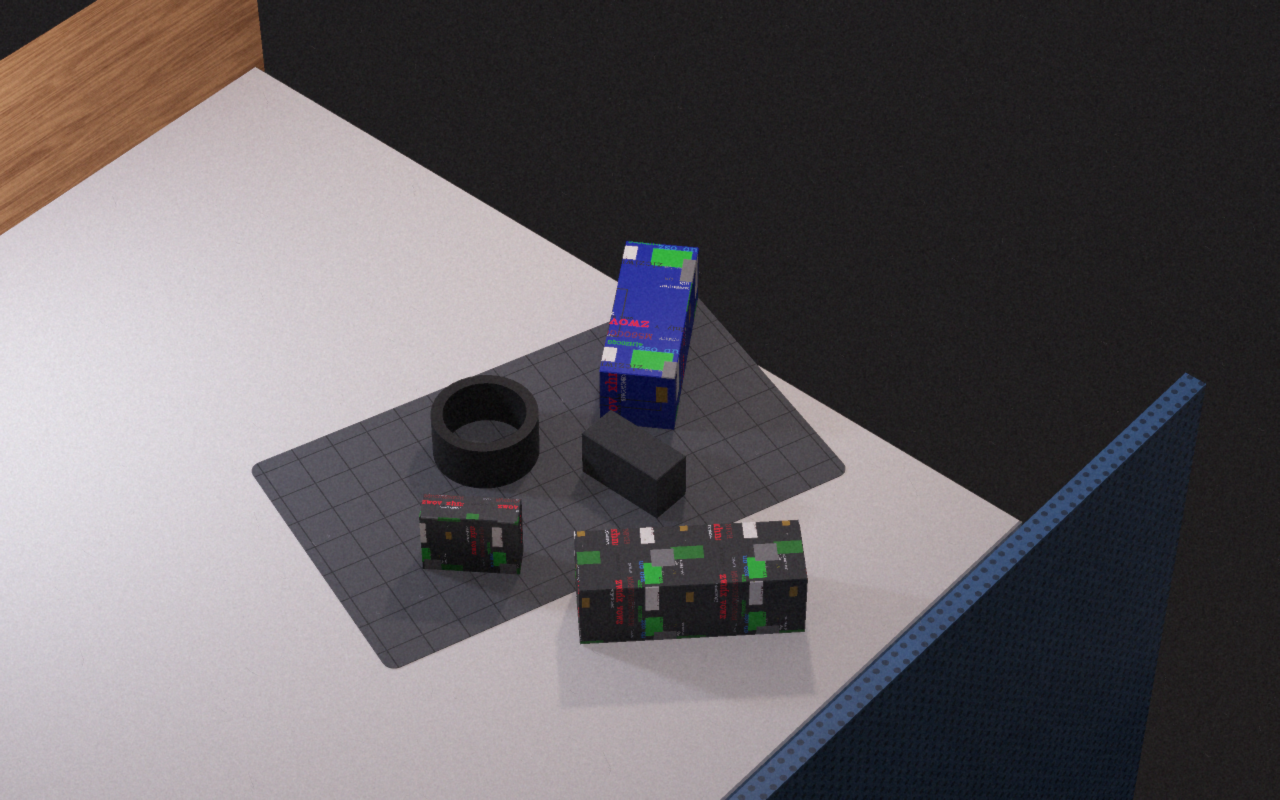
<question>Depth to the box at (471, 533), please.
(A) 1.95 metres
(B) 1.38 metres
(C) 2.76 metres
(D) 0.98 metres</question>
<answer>(C) 2.76 metres</answer>
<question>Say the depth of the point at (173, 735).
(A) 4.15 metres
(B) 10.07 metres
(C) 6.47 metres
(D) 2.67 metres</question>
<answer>(D) 2.67 metres</answer>
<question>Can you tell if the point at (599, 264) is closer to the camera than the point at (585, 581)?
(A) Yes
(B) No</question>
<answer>(B) No</answer>
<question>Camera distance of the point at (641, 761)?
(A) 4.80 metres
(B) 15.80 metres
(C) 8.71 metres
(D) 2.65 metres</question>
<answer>(D) 2.65 metres</answer>
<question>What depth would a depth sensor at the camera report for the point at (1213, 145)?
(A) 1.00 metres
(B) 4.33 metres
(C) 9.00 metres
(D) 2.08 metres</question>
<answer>(B) 4.33 metres</answer>
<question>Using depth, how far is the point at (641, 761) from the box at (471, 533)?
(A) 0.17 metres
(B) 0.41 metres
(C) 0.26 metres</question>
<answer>(C) 0.26 metres</answer>
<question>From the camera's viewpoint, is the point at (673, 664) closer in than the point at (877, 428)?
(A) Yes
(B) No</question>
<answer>(A) Yes</answer>
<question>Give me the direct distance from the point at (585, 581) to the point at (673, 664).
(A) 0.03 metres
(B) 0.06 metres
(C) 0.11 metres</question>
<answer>(C) 0.11 metres</answer>
